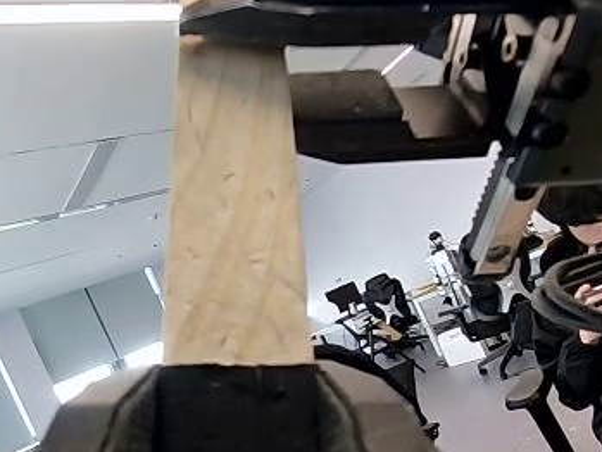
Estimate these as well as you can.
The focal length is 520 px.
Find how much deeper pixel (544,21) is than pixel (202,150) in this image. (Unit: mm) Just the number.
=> 48
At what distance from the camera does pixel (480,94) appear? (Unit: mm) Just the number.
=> 180
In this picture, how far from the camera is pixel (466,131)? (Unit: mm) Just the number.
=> 177
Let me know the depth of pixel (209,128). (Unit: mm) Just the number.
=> 116
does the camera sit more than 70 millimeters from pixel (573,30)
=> Yep
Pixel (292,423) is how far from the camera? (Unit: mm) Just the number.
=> 82
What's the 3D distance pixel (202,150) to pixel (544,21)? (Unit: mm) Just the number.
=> 102
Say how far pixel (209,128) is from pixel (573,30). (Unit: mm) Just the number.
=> 93
